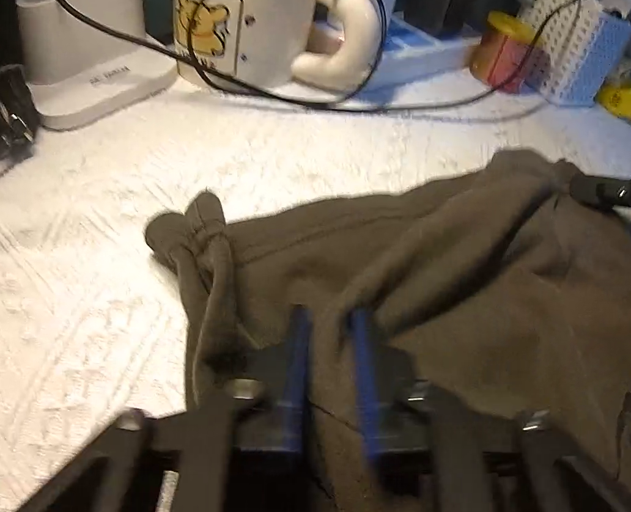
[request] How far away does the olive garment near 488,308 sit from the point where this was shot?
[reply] 13.9cm
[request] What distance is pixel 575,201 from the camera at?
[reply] 19.5cm
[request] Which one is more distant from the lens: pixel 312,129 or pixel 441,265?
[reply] pixel 312,129
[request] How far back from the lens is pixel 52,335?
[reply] 11.6cm
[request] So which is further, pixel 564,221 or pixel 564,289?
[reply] pixel 564,221
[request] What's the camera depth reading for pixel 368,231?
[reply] 15.6cm
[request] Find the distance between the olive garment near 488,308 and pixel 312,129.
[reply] 13.7cm
